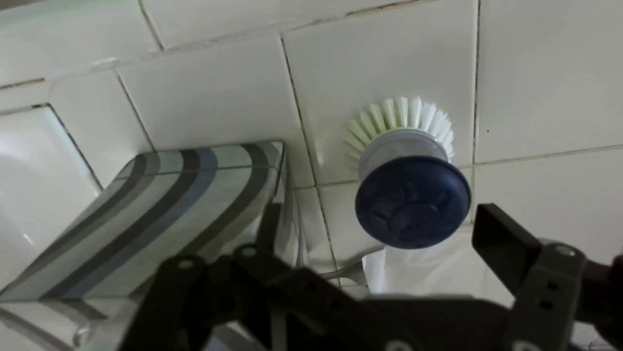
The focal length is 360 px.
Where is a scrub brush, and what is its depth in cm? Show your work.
Position in the image: (403, 115)
Opposite edges: (348, 128), (451, 129)
Apparent span = √((451 − 348)² + (129 − 128)²) = 103 px
Actual span ≈ 6.6 cm
Depth = focal length × actual span / apparent span = 360 × 6.6 / 103 = 23.1 cm
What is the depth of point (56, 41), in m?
0.223
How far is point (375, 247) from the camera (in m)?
0.293
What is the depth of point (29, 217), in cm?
30.5
